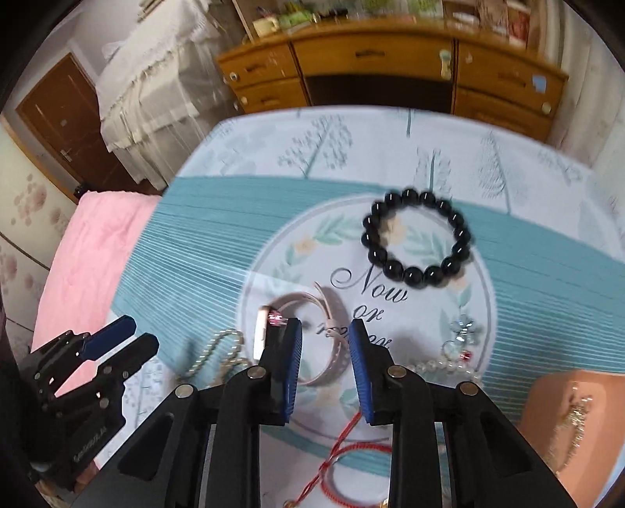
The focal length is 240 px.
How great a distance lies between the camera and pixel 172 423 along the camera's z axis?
49 millimetres

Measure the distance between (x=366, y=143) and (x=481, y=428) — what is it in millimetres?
280

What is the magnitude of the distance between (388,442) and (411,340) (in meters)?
0.077

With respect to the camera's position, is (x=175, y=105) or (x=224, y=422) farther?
(x=175, y=105)

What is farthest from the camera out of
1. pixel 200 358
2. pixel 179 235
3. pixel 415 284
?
pixel 179 235

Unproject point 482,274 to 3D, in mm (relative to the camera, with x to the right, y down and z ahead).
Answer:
(128, 4, 161)

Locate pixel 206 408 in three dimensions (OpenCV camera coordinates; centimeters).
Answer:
(-3.8, 4.5, 6.2)

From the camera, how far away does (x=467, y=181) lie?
199 millimetres

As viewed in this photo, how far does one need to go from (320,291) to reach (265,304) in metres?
0.049

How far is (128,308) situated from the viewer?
24.2cm

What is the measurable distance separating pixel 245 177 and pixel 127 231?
1.862 feet

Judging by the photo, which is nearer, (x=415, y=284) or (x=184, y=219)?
(x=415, y=284)

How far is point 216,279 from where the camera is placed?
0.722ft

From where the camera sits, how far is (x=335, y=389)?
15.6cm

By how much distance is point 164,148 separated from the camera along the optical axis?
1059mm

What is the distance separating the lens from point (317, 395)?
15.7cm

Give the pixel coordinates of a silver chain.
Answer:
(574,422)

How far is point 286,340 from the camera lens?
0.098 metres
